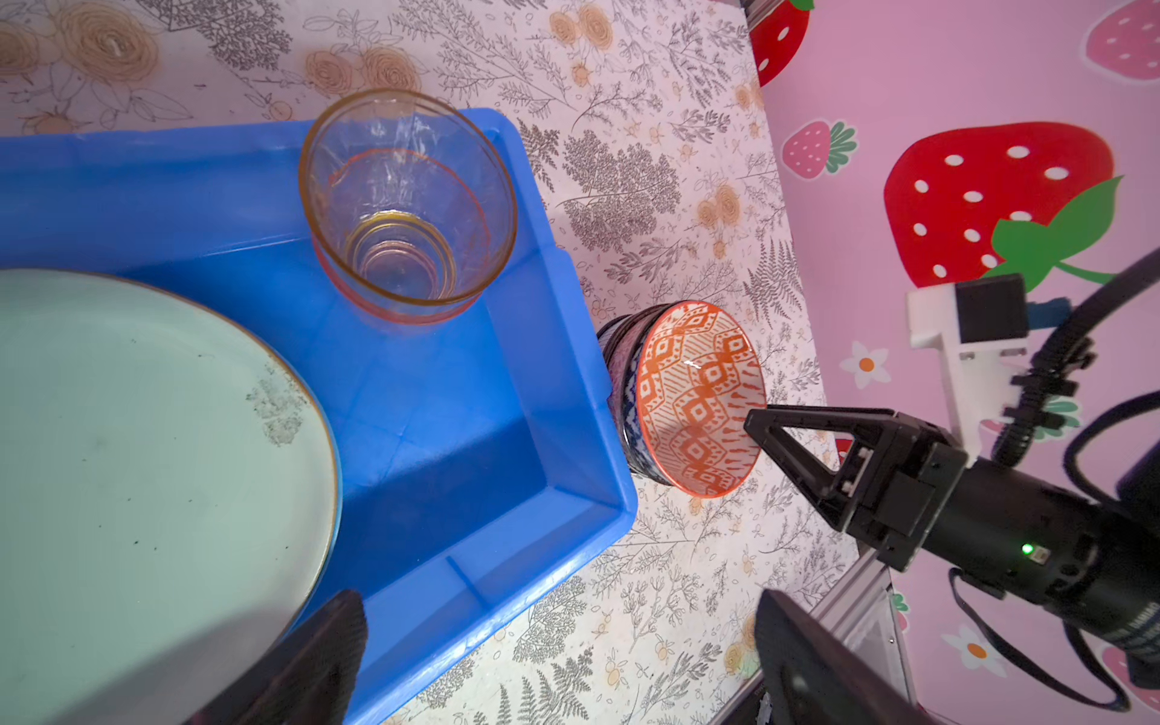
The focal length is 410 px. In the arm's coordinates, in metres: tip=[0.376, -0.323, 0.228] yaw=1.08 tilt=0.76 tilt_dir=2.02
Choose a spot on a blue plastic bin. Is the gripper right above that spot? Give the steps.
Blue plastic bin: at (489, 492)
Where the gripper would land: (405, 498)
Error right in the image ≈ 0.059 m
Error up in the image ≈ 0.000 m
Image right, in the arm's axes = (cos(yaw), sin(yaw)) = (cos(1.08), sin(1.08)) = (0.471, 0.882)
Image up, in the arm's axes = (-sin(yaw), cos(yaw)) = (-0.882, 0.471)
Move = error right * image right + error up * image up = 0.059 * (0.471, 0.882) + 0.000 * (-0.882, 0.471) = (0.028, 0.052) m
Target = tip + move = (0.376, -0.323) + (0.028, 0.052) = (0.404, -0.271) m
Length of the move = sqrt(0.028^2 + 0.052^2) = 0.059 m
Lined up (within 0.02 m)? 0.059 >= 0.02, so no
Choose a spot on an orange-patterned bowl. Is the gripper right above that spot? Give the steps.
Orange-patterned bowl: at (698, 388)
Where the gripper would land: (405, 498)
Error right in the image ≈ 0.197 m
Error up in the image ≈ 0.072 m
Image right, in the arm's axes = (cos(yaw), sin(yaw)) = (cos(1.08), sin(1.08)) = (0.471, 0.882)
Image up, in the arm's axes = (-sin(yaw), cos(yaw)) = (-0.882, 0.471)
Move = error right * image right + error up * image up = 0.197 * (0.471, 0.882) + 0.072 * (-0.882, 0.471) = (0.029, 0.208) m
Target = tip + move = (0.376, -0.323) + (0.029, 0.208) = (0.405, -0.115) m
Length of the move = sqrt(0.029^2 + 0.208^2) = 0.210 m
Lined up (within 0.02 m)? 0.210 >= 0.02, so no
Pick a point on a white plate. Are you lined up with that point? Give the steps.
White plate: at (171, 464)
Where the gripper would land: (405, 498)
Error right in the image ≈ -0.114 m
Error up in the image ≈ 0.027 m
Image right, in the arm's axes = (cos(yaw), sin(yaw)) = (cos(1.08), sin(1.08)) = (0.471, 0.882)
Image up, in the arm's axes = (-sin(yaw), cos(yaw)) = (-0.882, 0.471)
Move = error right * image right + error up * image up = -0.114 * (0.471, 0.882) + 0.027 * (-0.882, 0.471) = (-0.078, -0.088) m
Target = tip + move = (0.376, -0.323) + (-0.078, -0.088) = (0.298, -0.411) m
Length of the move = sqrt((-0.078)^2 + (-0.088)^2) = 0.118 m
Lined up (within 0.02 m)? 0.118 >= 0.02, so no
